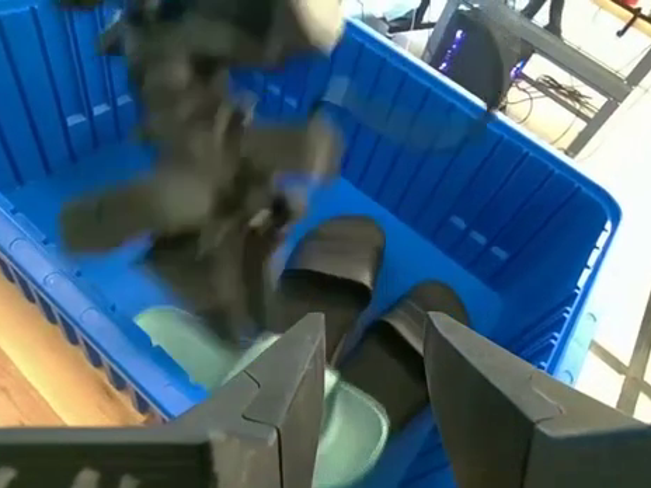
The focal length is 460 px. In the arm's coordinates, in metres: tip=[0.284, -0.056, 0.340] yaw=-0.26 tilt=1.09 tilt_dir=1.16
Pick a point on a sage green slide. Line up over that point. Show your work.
Sage green slide: pixel (355, 421)
Spot straight below the gripper: below the image
Gap right in the image ≈ 0.078 m
Gap up in the image ≈ 0.083 m
Image right, in the arm's axes = (cos(yaw), sin(yaw)) = (cos(-0.26), sin(-0.26)) = (0.966, -0.257)
Image up, in the arm's axes = (-sin(yaw), cos(yaw)) = (0.257, 0.966)
Move = gap right * image right + gap up * image up = 0.078 * (0.966, -0.257) + 0.083 * (0.257, 0.966) = (0.097, 0.060) m
New position = tip + move = (0.284, -0.056) + (0.097, 0.060) = (0.381, 0.004) m
Length of the move = sqrt(0.097^2 + 0.060^2) = 0.114 m
Already lined up (within 0.02 m)? 0.114 >= 0.02, so no
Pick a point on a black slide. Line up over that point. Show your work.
Black slide: pixel (327, 278)
Spot straight below the gripper: below the image
Gap right in the image ≈ 0.061 m
Gap up in the image ≈ 0.251 m
Image right, in the arm's axes = (cos(yaw), sin(yaw)) = (cos(-0.26), sin(-0.26)) = (0.966, -0.257)
Image up, in the arm's axes = (-sin(yaw), cos(yaw)) = (0.257, 0.966)
Move = gap right * image right + gap up * image up = 0.061 * (0.966, -0.257) + 0.251 * (0.257, 0.966) = (0.123, 0.227) m
New position = tip + move = (0.284, -0.056) + (0.123, 0.227) = (0.407, 0.171) m
Length of the move = sqrt(0.123^2 + 0.227^2) = 0.258 m
Already lined up (within 0.02 m)? 0.258 >= 0.02, so no
